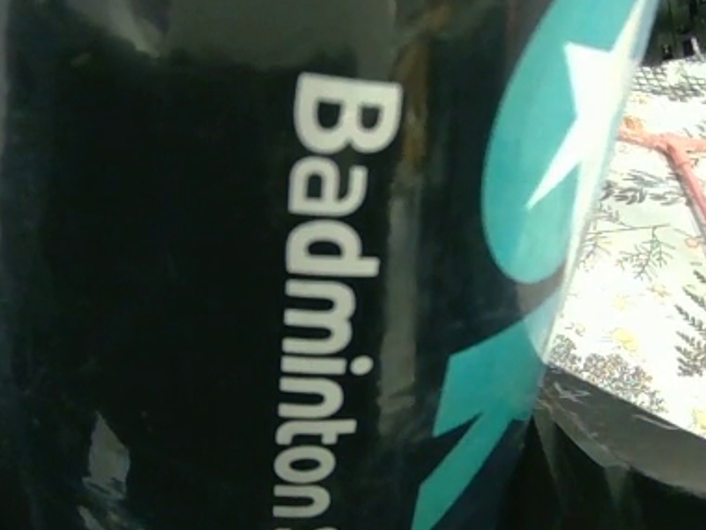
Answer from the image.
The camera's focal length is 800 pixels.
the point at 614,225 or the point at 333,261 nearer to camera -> the point at 333,261
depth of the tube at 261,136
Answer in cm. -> about 5.5 centimeters
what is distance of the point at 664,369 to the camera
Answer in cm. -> about 46.4 centimeters
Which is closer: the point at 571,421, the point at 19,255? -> the point at 19,255
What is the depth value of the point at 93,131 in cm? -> about 5.5 centimeters
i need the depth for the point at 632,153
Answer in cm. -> about 59.5 centimeters
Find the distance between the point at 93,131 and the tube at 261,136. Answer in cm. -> about 1.2 centimeters
